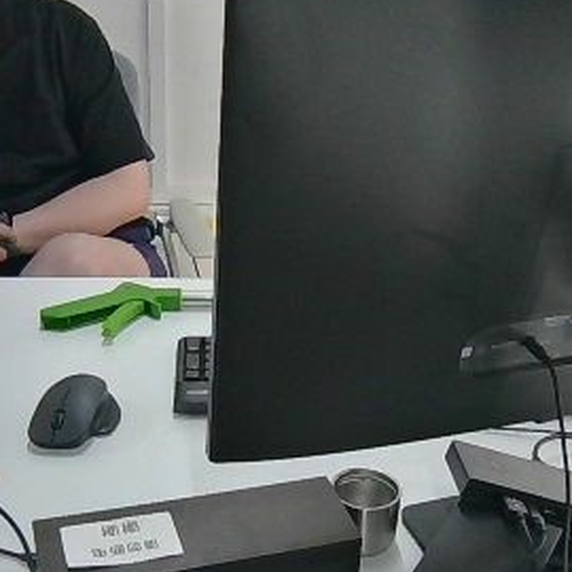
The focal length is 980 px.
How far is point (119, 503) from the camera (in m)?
0.836
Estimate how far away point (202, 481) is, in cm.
86.7
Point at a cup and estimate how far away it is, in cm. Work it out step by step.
Pixel: (365, 490)
Edges: (359, 469), (390, 545)
Span in pixels = √((390 - 359)² + (545 - 469)²) = 82 px
True span ≈ 6.7 cm
Depth = focal length × true span / span in pixels = 980 × 6.7 / 82 = 80.1 cm
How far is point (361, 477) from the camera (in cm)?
80.2
